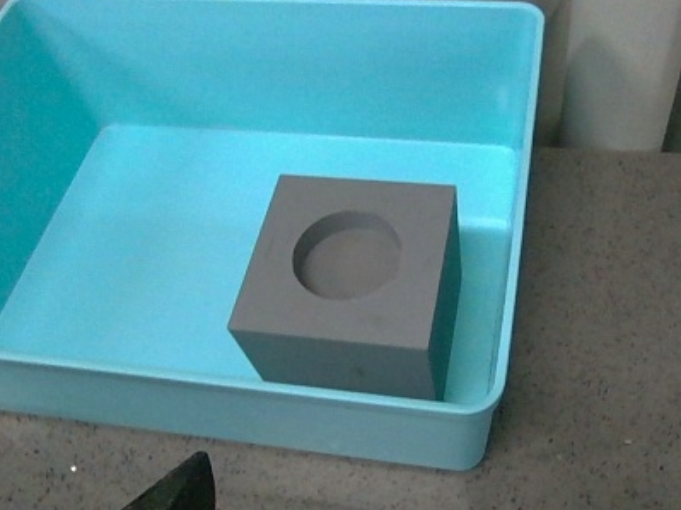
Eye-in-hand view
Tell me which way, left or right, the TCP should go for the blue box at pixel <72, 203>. left
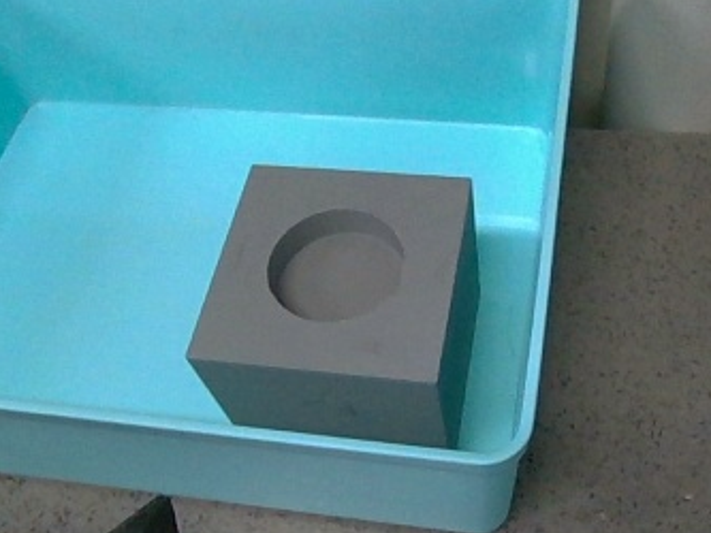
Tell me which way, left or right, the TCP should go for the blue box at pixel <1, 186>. left
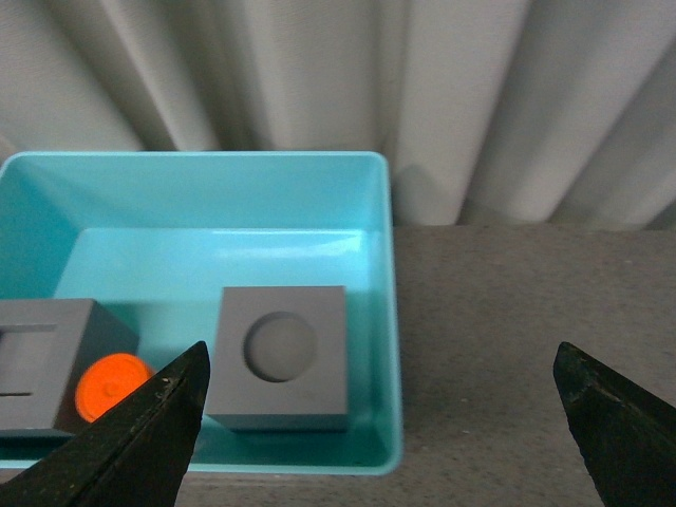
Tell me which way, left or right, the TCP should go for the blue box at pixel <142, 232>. left
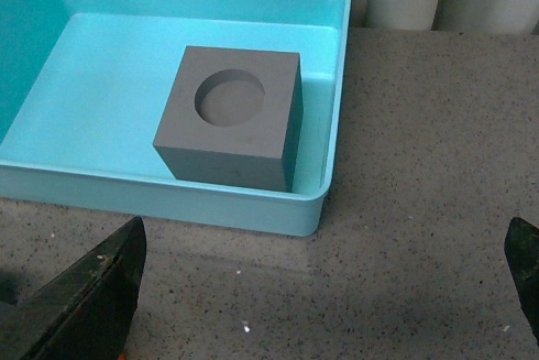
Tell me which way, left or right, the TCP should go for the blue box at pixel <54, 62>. left
